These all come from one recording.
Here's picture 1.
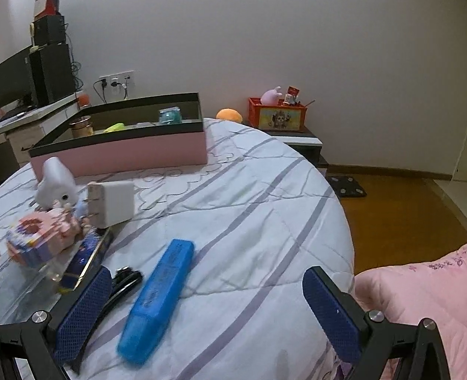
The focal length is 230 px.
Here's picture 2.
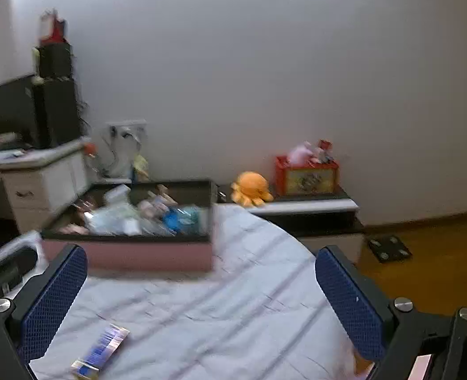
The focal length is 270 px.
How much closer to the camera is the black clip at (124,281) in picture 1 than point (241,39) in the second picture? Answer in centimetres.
117.3 centimetres
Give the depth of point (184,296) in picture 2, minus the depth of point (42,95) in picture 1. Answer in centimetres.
-55.6 centimetres
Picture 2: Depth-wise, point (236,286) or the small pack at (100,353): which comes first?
The small pack at (100,353)
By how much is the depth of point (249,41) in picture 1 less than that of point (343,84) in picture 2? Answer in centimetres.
20.7 centimetres
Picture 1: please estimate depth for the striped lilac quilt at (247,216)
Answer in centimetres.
Approx. 21.4 centimetres
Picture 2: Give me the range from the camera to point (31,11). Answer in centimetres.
Approx. 117.4 centimetres
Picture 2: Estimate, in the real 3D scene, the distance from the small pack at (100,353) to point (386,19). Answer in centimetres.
Approx. 190.9 centimetres
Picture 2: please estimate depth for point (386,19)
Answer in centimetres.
Approx. 124.0 centimetres
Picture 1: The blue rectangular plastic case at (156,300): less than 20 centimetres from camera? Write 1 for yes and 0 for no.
1
